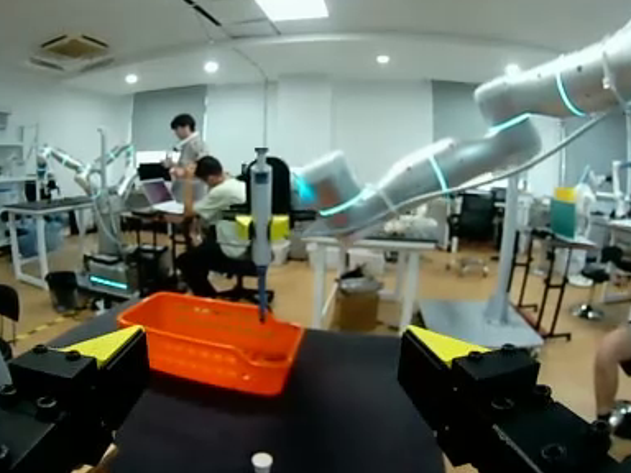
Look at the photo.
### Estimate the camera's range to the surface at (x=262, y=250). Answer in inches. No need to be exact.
I'd say 17 inches.

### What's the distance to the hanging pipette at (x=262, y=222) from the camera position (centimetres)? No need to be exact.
Looks like 42 centimetres.

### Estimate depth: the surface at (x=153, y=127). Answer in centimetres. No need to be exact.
About 561 centimetres.

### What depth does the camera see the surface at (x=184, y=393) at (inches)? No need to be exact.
The camera is 18 inches from the surface at (x=184, y=393).

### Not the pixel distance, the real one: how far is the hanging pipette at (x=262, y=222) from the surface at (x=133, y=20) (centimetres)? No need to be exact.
I'd say 354 centimetres.

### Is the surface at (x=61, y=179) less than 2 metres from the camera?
no

